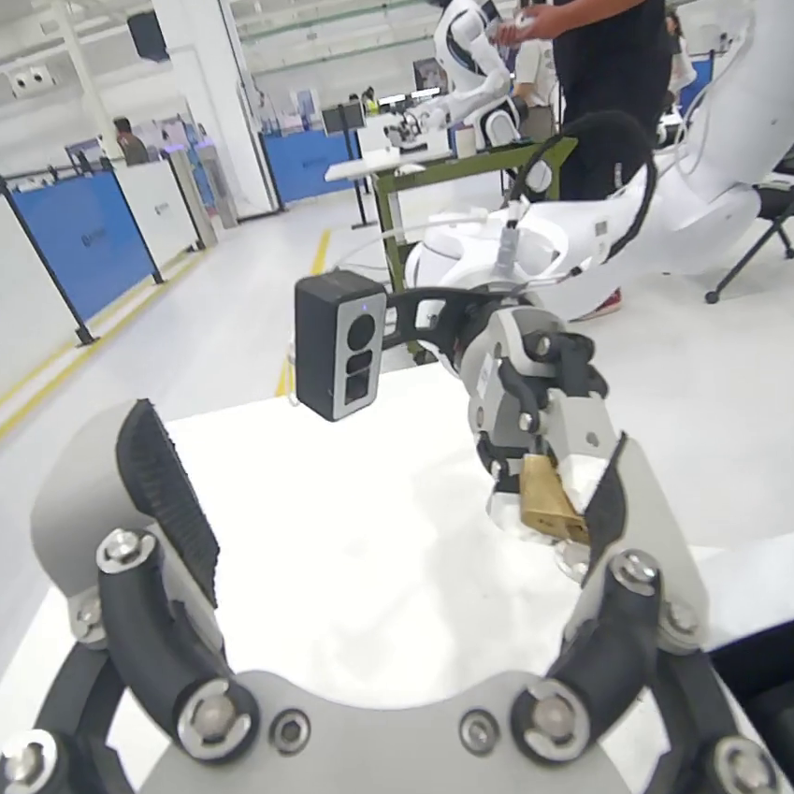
[INFO] range to the padlock at (544, 498) (centimetres): 16.4
[INFO] the padlock at (544, 498) width (centimetres): 1.9
[INFO] est. length of the padlock at (544, 498) (centimetres): 3.4
